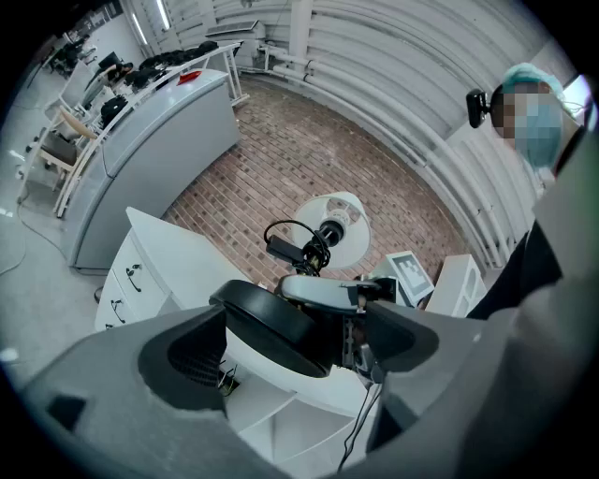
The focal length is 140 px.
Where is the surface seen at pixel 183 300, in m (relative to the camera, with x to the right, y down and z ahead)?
(-0.336, 0.184, 0.324)

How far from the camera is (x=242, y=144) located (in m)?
1.057

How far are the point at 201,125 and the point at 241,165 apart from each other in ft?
1.387

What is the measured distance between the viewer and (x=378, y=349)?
6.1cm

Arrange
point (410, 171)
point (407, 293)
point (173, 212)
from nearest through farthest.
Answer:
point (407, 293) < point (173, 212) < point (410, 171)

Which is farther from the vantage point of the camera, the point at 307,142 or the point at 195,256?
the point at 307,142

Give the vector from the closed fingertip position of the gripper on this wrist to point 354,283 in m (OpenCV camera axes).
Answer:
(0.048, -0.007, 0.025)

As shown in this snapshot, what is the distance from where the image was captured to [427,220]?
110.4 cm

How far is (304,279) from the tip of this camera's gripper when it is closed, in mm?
30

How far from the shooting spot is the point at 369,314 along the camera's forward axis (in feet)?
0.237

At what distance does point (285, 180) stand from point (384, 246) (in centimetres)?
91.9

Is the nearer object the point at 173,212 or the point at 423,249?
the point at 173,212

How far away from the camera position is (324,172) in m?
1.069

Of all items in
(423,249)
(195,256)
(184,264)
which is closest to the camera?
(184,264)

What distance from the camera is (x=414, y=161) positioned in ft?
3.864

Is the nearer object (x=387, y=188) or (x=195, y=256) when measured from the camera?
(x=195, y=256)

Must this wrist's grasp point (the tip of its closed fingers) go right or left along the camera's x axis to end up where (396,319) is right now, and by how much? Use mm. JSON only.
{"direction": "right", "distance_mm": 36}

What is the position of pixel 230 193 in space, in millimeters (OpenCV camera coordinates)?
(-514, -334, 973)

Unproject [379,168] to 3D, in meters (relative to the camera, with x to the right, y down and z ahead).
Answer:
(0.745, -0.643, 1.139)

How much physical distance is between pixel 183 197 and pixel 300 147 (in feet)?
3.483

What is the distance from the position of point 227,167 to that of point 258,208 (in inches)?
18.16

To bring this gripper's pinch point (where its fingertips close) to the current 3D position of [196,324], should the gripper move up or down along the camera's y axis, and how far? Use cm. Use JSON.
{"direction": "up", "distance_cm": 1.7}

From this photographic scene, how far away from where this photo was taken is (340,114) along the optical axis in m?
1.232

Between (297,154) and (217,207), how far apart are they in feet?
2.487

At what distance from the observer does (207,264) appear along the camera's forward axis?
2.013 feet

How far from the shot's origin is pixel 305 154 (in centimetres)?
108.4

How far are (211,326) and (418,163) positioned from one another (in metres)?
1.933
